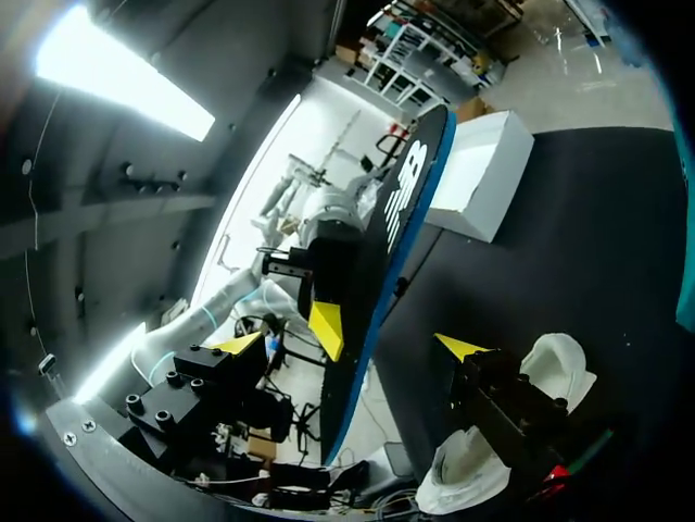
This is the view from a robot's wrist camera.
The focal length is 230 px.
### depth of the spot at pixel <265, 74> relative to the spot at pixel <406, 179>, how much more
3.35 metres.

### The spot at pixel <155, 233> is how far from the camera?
3.05 metres.

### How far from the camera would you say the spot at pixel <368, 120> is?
4.34 metres.

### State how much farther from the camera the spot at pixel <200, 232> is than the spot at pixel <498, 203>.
3.88 metres.

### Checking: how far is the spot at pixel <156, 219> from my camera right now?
2.95 metres.

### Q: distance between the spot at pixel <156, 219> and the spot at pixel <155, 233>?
0.28 metres.

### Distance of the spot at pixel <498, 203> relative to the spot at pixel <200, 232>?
5.26 metres.

